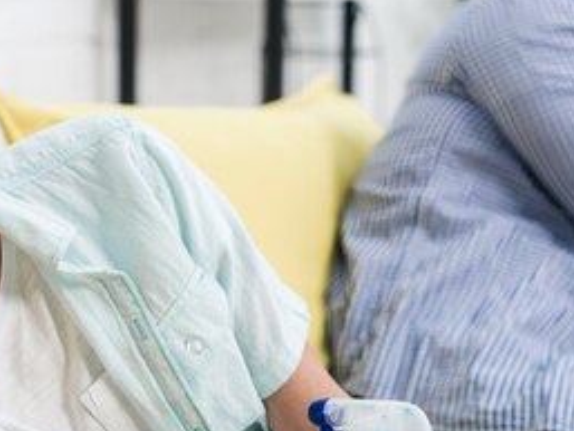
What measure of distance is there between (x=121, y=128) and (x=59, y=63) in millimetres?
1704

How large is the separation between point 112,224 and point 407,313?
0.56m

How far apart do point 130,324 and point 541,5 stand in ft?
2.97

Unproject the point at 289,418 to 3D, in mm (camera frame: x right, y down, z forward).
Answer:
(2, 157, 1321)

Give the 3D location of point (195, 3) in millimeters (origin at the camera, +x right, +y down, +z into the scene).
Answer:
(-185, -429, 3502)

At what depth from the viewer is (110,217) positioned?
1.33 metres

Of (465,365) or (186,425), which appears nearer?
(186,425)

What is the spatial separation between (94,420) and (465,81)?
2.90 feet

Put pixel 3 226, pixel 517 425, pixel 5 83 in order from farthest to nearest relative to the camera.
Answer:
pixel 5 83, pixel 517 425, pixel 3 226

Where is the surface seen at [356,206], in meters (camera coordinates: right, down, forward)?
(0.08, -0.01, 2.01)

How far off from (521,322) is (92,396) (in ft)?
2.26

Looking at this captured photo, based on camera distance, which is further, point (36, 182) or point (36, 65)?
point (36, 65)

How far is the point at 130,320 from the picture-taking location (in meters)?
1.28

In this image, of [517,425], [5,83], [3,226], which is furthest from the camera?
[5,83]

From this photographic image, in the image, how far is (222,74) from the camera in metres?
3.63

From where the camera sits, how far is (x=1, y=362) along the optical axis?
1.25m

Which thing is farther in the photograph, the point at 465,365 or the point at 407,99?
the point at 407,99

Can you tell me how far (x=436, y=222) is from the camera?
6.25ft

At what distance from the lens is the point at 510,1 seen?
6.68ft

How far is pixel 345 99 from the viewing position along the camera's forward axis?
2256 millimetres

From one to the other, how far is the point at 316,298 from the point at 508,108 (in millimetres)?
311

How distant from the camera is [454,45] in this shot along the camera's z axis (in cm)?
204

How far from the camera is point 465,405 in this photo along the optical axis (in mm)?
1710
